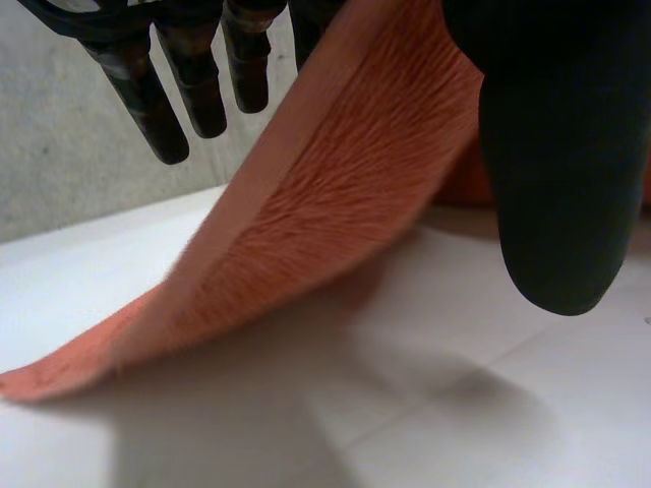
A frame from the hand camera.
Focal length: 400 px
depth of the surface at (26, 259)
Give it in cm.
approx. 38.6cm

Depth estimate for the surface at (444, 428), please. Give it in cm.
approx. 17.3cm

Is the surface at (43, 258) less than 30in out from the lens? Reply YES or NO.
YES

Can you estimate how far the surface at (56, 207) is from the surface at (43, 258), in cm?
approx. 18.2cm

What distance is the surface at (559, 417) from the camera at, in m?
approx. 0.176m

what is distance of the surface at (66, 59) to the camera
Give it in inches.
approx. 19.4in

